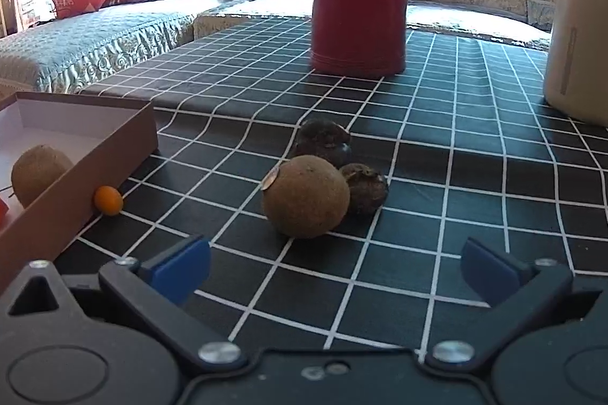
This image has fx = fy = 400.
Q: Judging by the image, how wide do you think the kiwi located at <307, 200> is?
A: 5.1 cm
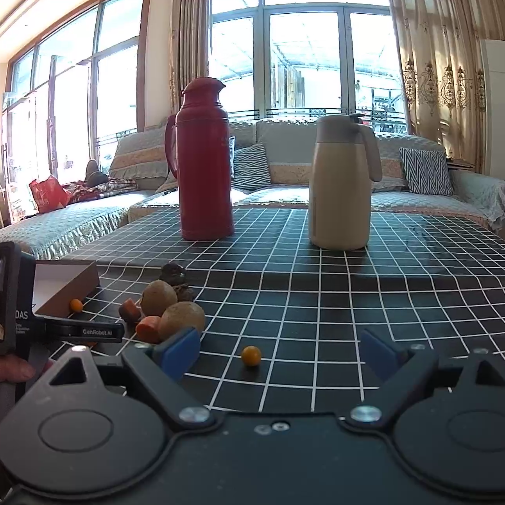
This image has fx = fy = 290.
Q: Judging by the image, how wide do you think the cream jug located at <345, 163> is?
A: 12.2 cm
